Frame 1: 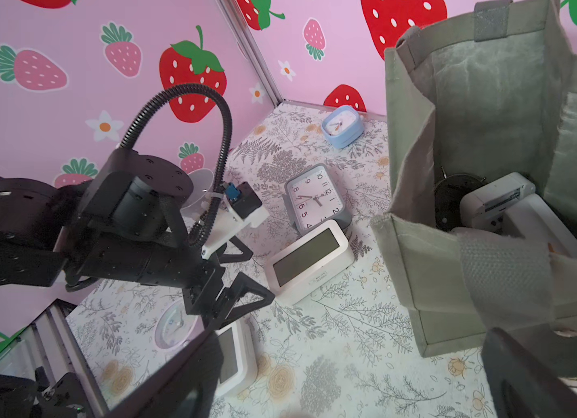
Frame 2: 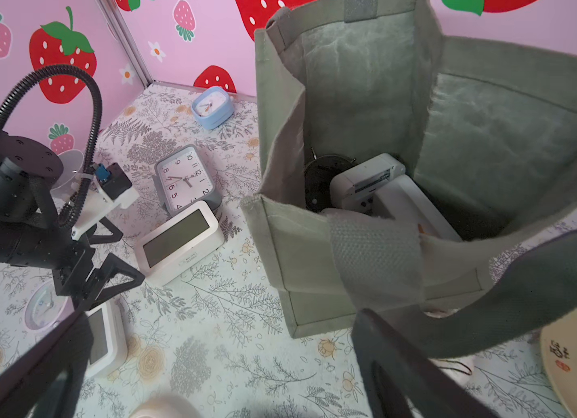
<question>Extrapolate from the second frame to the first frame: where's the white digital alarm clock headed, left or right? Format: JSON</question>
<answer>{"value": "right"}</answer>
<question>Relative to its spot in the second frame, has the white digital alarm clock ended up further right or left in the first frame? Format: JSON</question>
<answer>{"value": "right"}</answer>
